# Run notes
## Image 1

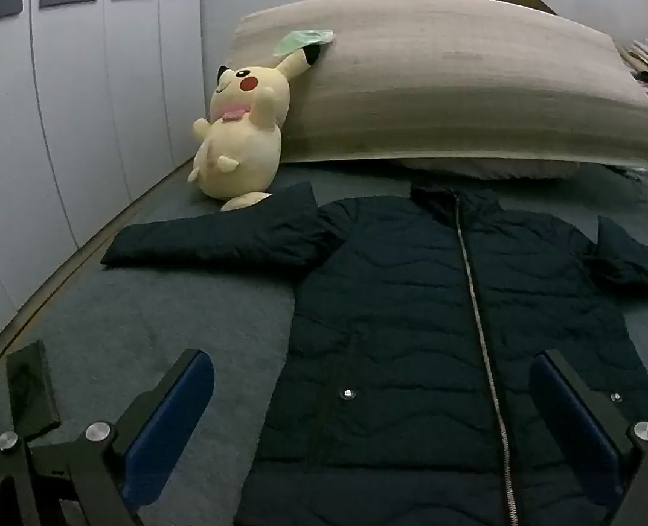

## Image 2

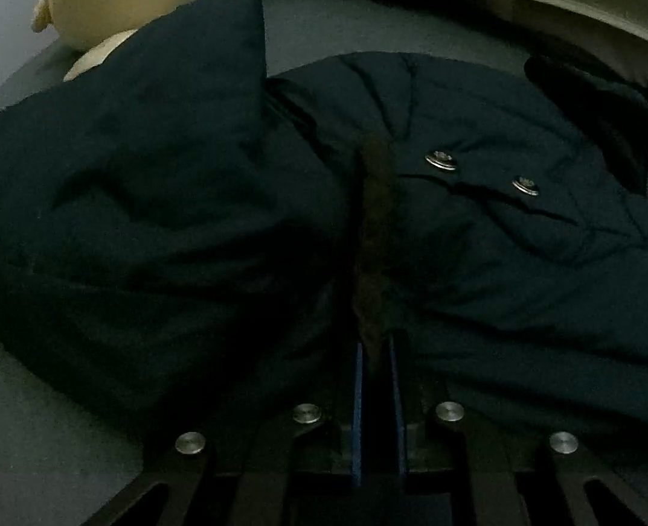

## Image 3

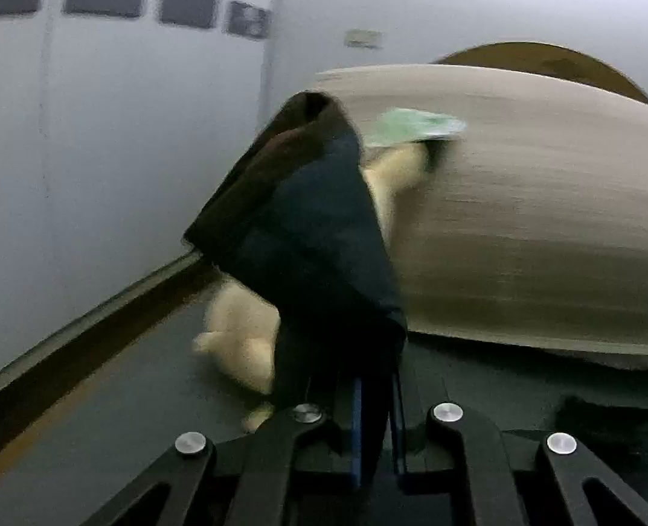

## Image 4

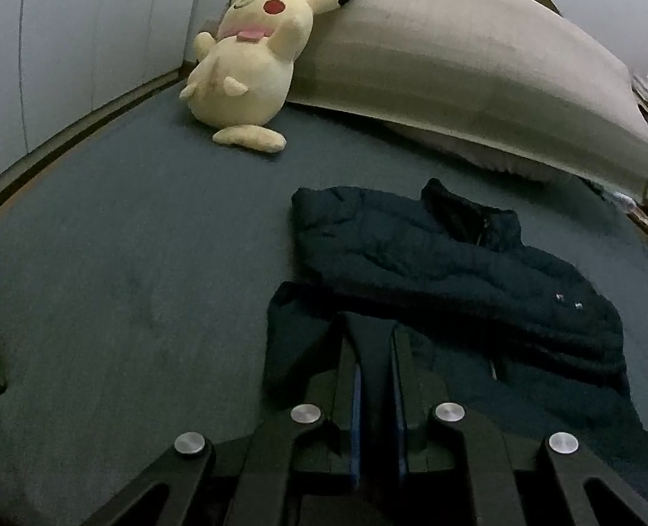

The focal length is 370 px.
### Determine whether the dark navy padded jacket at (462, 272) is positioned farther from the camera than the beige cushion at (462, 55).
nope

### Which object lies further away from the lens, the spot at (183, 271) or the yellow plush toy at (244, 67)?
the yellow plush toy at (244, 67)

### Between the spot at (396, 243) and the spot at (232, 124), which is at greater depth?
the spot at (232, 124)

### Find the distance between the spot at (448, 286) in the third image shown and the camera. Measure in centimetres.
52.4 cm

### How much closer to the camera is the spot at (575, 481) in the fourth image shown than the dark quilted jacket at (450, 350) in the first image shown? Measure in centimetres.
35.0 cm

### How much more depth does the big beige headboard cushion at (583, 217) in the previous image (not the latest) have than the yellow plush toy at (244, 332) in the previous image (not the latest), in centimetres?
8.4 cm

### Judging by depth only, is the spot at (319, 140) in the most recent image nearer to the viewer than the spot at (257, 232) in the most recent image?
nope

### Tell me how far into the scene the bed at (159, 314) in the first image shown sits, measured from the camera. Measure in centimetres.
45.9 cm

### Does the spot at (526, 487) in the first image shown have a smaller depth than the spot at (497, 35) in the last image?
yep

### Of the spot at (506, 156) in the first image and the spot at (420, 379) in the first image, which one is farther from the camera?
the spot at (506, 156) in the first image

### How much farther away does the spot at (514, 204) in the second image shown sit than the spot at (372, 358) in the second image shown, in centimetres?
2.9 cm

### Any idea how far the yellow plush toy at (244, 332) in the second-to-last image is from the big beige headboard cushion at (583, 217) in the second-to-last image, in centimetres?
48.8 cm

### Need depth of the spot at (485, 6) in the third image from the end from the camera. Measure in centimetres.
32.6 cm

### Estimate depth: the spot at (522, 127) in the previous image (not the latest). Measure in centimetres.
54.8 cm

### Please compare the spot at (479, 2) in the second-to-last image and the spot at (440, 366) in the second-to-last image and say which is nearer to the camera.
the spot at (440, 366) in the second-to-last image

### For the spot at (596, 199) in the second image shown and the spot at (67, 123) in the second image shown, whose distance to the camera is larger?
the spot at (596, 199) in the second image shown

